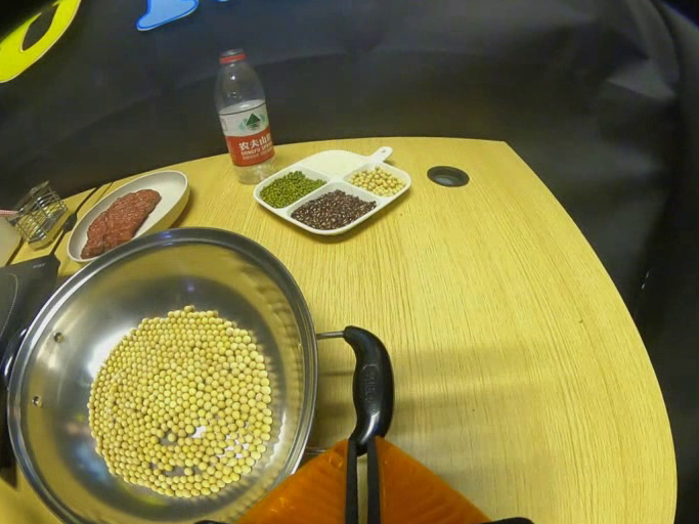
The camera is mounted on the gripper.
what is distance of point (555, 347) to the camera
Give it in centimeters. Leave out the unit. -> 22.1
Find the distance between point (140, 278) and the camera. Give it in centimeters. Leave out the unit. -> 25.7
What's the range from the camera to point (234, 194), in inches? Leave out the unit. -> 16.9
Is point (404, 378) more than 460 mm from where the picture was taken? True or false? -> False.
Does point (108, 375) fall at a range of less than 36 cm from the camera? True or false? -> True.
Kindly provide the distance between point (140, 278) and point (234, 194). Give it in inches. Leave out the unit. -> 8.4
